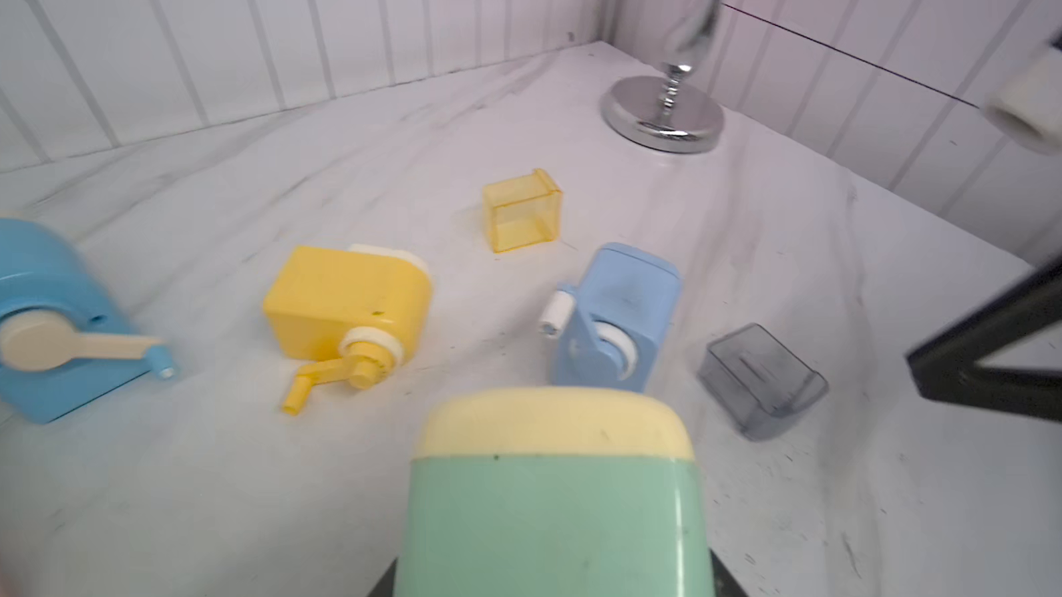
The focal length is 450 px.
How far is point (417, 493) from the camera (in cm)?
7.5
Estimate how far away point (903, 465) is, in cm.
28.1
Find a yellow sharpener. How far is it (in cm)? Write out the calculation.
Location: (347, 301)
Endpoints: (339, 250), (365, 388)
Apparent size = sqrt((365 - 339)**2 + (388 - 250)**2) = 140 px
True size ~ 8.2 cm
Depth = focal length * true size / apparent size = 450 * 8.2 / 140 = 26.4 cm
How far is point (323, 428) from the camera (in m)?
0.253
